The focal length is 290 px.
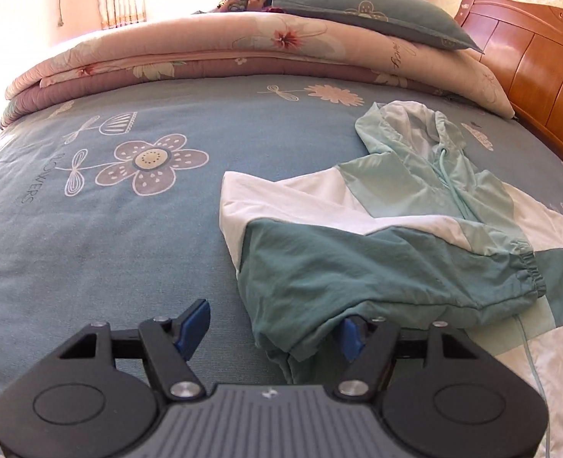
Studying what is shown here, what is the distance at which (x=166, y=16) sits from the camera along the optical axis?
1687 mm

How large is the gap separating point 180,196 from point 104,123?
0.344 meters

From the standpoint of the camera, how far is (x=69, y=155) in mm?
405

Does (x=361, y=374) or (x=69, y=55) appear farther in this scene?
(x=69, y=55)

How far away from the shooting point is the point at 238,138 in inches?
17.47

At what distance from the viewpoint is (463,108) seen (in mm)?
766

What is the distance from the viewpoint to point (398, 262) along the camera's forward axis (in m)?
0.175

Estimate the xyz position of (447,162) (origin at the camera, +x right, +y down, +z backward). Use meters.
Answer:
(0.268, -0.108, -0.396)

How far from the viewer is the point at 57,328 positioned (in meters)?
0.198

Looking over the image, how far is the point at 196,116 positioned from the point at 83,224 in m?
0.312

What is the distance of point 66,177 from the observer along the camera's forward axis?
359 mm

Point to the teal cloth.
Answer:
(387, 278)

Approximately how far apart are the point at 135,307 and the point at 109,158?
29.8 centimetres

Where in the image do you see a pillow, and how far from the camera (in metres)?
(380, 20), 0.697 metres

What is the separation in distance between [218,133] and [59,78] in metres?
0.715

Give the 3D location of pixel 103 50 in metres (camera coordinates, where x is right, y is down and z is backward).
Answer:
(-0.525, -0.546, -0.609)

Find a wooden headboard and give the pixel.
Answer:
(521, 67)

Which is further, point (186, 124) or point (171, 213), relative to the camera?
point (186, 124)

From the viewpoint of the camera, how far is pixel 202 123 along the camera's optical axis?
48.5cm

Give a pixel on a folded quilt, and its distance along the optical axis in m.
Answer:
(233, 56), 0.701 m

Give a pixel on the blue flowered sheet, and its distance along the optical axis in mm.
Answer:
(80, 228), 287 mm

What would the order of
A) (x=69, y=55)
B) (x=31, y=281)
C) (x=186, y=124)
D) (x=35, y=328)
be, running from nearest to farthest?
(x=35, y=328), (x=31, y=281), (x=186, y=124), (x=69, y=55)
